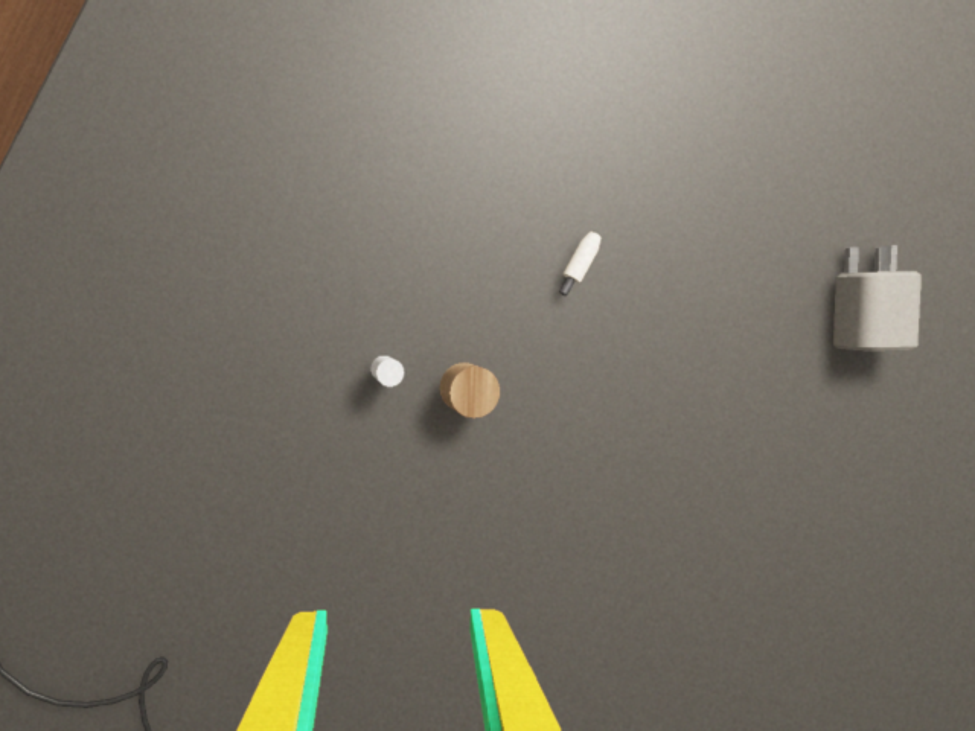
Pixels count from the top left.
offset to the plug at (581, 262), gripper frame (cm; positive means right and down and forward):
[+10.7, -1.6, +31.5]
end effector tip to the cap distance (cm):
27.4
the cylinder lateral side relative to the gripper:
right
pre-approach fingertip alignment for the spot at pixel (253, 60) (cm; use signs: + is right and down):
[-7.6, -12.5]
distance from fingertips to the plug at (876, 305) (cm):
43.1
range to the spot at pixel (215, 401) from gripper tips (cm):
29.8
